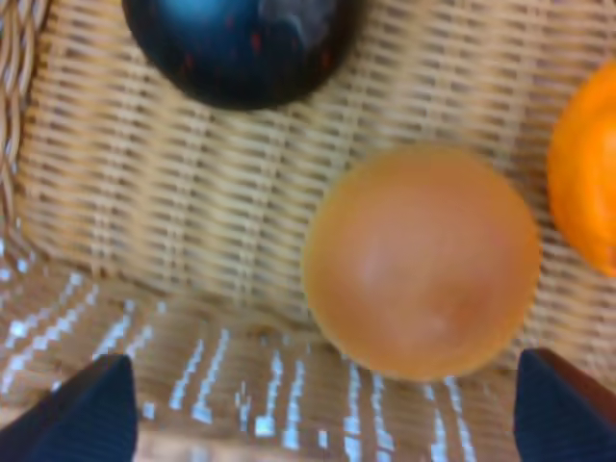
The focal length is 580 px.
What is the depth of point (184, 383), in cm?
16.2
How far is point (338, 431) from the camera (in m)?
0.156
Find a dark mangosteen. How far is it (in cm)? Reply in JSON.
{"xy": [242, 49], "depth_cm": 13.7}
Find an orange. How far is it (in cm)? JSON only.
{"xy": [587, 184], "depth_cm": 14.7}
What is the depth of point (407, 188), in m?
0.154
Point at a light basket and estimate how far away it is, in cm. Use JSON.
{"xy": [145, 192], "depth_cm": 19.6}
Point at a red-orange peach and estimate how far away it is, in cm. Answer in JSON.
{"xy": [423, 261], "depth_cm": 14.8}
